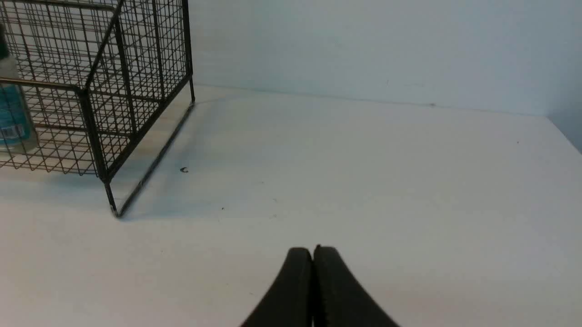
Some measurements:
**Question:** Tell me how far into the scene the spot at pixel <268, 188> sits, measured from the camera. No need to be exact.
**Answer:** approx. 414 mm

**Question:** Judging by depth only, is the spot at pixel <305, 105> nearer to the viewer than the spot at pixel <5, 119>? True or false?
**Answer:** false

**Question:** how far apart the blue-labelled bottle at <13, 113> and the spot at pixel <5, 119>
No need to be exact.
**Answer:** approx. 7 mm

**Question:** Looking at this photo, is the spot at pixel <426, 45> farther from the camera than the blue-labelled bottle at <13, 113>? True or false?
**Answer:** true

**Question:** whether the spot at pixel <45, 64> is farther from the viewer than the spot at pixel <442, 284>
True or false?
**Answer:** true

